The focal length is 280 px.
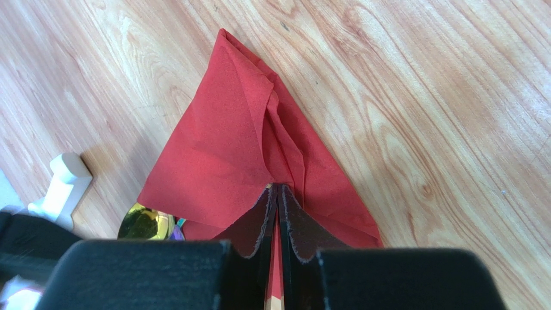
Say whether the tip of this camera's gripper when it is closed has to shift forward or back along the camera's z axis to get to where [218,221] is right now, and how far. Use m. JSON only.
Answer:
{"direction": "forward", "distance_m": 0.033}

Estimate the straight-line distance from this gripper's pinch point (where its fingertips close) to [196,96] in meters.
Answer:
0.071

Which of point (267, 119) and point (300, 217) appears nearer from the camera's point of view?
point (300, 217)

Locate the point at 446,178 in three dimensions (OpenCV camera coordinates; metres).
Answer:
(0.064, 0.008, 0.107)

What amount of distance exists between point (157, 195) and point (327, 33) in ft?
0.542

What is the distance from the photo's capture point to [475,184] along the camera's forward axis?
4.02 inches

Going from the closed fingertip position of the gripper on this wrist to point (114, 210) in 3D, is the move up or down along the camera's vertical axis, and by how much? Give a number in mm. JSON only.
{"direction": "down", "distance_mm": 38}

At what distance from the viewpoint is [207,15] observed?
0.469 ft

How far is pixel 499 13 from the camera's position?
8.3cm

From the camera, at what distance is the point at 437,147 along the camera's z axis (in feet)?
0.344

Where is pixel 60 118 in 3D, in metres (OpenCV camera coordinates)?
(-0.234, -0.042, 0.295)

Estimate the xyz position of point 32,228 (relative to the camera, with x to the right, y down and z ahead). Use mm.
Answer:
(-119, 34, 133)

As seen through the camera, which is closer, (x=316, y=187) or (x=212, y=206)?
(x=316, y=187)

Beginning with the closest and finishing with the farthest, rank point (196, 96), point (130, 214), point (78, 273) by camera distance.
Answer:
point (78, 273) < point (196, 96) < point (130, 214)

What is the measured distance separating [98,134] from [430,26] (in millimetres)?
274

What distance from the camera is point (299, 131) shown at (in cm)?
13.2

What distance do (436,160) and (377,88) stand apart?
3.6 cm

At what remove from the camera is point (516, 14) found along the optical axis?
8.2 centimetres

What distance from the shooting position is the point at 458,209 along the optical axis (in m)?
0.108

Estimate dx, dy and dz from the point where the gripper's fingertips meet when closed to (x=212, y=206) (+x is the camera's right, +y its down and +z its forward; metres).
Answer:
(-0.043, 0.012, 0.031)

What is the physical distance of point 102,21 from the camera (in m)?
0.196

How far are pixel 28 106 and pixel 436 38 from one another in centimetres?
43.4

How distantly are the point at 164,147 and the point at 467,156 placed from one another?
170 millimetres

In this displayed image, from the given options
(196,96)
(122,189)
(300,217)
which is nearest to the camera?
(300,217)

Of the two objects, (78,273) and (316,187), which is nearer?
(78,273)

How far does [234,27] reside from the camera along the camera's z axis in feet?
0.448

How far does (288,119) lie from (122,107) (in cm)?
15.4
